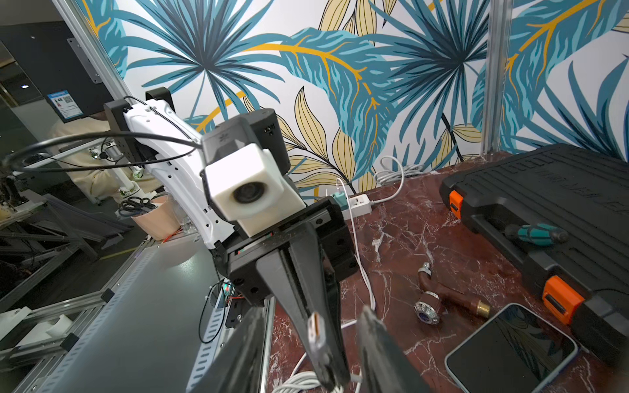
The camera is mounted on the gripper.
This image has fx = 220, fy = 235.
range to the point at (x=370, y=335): 77 mm
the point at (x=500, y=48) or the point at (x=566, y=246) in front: The point at (x=566, y=246)
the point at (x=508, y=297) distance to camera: 353 mm
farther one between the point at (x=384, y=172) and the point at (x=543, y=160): The point at (x=384, y=172)
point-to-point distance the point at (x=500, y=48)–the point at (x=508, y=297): 596 mm
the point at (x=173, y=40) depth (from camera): 565 mm
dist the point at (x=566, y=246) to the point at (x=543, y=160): 241 mm
